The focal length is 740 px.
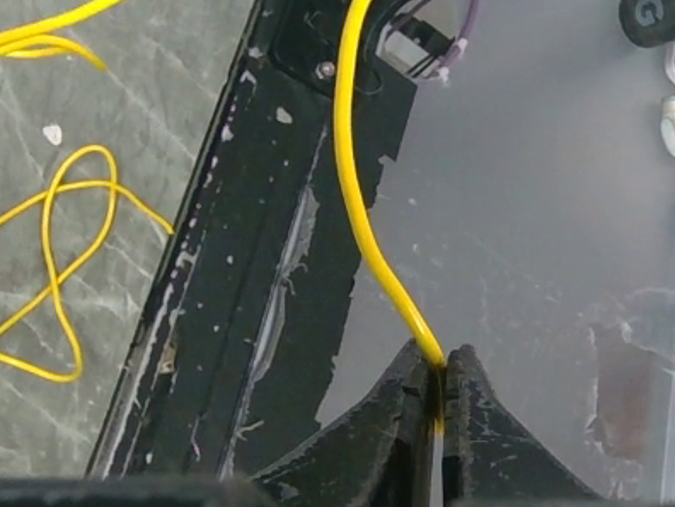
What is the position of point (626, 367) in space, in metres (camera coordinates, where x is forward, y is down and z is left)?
(0.646, 0.106, -0.267)

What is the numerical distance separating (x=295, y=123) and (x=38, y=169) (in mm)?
156

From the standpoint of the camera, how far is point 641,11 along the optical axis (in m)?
0.686

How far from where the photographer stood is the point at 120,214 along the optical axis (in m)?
0.425

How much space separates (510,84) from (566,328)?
0.213 m

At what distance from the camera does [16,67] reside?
0.408m

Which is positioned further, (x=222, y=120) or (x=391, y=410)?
(x=222, y=120)

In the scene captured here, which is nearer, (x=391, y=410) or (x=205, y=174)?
(x=391, y=410)

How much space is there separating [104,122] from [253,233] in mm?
101

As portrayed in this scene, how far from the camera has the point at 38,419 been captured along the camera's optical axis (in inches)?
15.34

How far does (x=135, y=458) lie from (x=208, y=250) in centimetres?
12.0

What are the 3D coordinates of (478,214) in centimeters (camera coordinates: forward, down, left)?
(56.6, -3.1, -11.0)

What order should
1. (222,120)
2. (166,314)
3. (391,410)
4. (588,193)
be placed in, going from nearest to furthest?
(391,410), (166,314), (222,120), (588,193)

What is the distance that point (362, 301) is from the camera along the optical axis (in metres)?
0.495

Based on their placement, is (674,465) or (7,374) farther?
(674,465)

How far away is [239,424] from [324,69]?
0.230 m

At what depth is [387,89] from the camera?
0.534m

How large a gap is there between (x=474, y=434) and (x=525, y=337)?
0.506 meters

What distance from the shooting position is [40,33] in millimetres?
413

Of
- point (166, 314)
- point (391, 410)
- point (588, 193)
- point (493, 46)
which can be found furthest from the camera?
point (588, 193)

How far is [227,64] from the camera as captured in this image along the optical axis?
1.548ft

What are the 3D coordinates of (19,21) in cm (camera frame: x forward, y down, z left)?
(41.1, -11.9, 15.9)

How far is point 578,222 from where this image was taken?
63.6cm
